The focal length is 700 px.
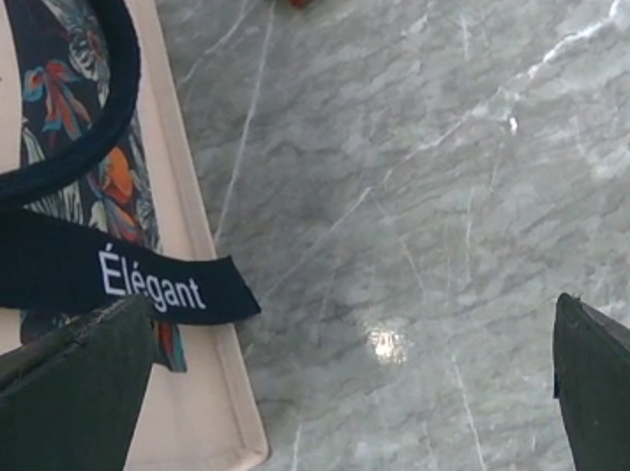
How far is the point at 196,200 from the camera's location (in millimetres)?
411

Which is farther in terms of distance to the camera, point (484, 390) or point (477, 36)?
point (477, 36)

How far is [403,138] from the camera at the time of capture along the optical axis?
380 mm

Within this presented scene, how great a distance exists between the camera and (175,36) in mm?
455

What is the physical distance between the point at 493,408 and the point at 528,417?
0.017 metres

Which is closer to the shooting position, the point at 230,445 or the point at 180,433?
the point at 180,433

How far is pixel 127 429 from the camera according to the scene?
0.460ft

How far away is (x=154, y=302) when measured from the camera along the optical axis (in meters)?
0.313

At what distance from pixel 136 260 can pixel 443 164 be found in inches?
6.46

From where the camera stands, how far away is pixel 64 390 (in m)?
0.112

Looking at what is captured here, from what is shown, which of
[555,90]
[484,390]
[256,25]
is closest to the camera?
[484,390]

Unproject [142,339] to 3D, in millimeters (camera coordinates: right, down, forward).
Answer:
(-36, 22, 148)

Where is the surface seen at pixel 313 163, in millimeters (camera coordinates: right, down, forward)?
(-1, -41, 396)

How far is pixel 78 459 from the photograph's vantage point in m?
0.117

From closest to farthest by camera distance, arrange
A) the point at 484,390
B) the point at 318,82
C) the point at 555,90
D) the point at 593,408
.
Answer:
the point at 593,408 → the point at 484,390 → the point at 555,90 → the point at 318,82

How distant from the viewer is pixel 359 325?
0.362 meters

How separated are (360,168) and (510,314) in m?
0.115

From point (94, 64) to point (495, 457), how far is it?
0.273m

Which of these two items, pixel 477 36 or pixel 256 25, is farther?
pixel 256 25

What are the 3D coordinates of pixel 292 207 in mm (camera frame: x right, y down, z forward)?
(-12, -16, 394)

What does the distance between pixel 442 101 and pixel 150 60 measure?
0.186 metres

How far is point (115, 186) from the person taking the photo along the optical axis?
1.104 ft

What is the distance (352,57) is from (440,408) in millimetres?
204
